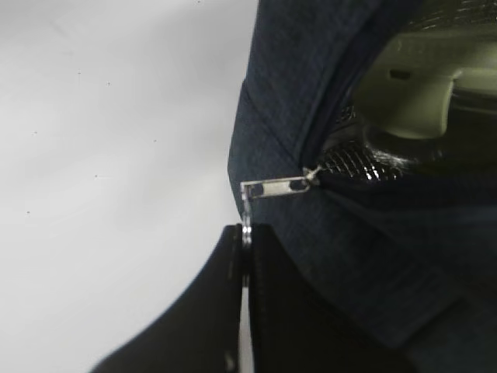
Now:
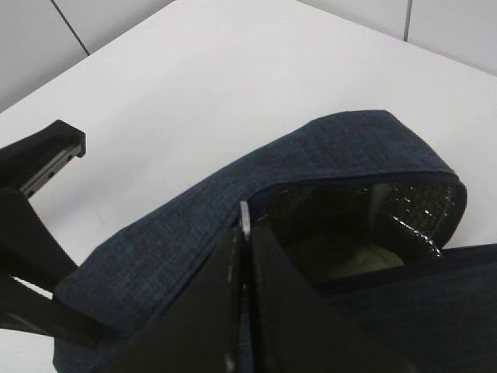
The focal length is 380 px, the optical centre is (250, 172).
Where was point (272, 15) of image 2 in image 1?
out of view
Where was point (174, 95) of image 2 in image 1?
out of view
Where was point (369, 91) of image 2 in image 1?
out of view
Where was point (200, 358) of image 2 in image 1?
on the gripper
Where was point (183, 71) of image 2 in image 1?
out of view
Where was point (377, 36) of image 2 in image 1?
out of view
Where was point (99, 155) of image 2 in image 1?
out of view
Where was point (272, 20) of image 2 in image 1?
out of view
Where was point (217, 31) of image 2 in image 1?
out of view
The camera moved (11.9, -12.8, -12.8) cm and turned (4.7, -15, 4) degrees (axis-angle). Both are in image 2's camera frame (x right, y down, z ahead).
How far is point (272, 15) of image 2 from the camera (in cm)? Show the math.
Match in image 1: out of view, so can't triangulate
Depth by eye ≈ 61.9 cm
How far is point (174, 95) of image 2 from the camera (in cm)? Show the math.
Match in image 1: out of view, so can't triangulate
Depth by eye ≈ 55.4 cm
